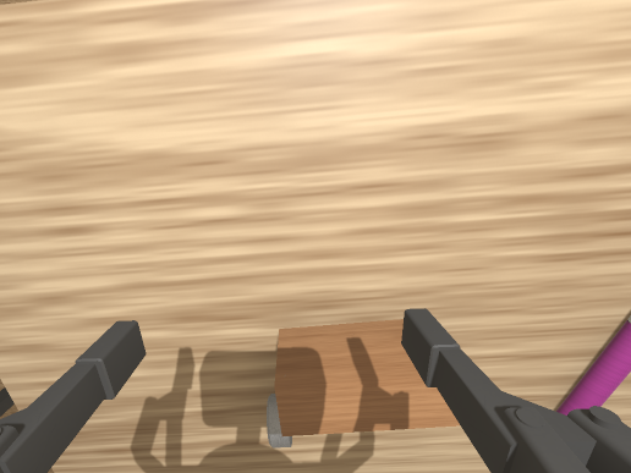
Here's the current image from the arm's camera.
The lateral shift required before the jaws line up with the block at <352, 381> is forty-two millimetres right.
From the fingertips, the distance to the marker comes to two hundred sixty-six millimetres.
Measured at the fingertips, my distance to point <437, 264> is one hundred forty-two millimetres.
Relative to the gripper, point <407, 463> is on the right.
